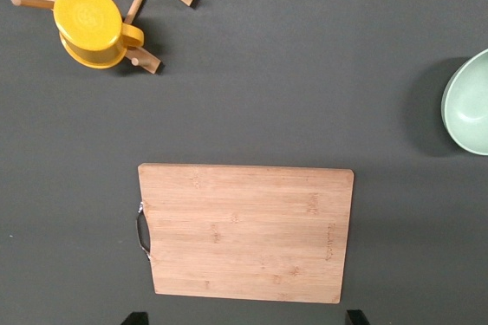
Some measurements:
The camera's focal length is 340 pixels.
**Question:** Hey, how wide's the cutting board (millimeters)? Return JSON.
**Answer:** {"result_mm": 325}

**Question:** How far away does the cutting board sit from the point where this was shot (millimeters)? Return JSON.
**Answer:** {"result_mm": 547}

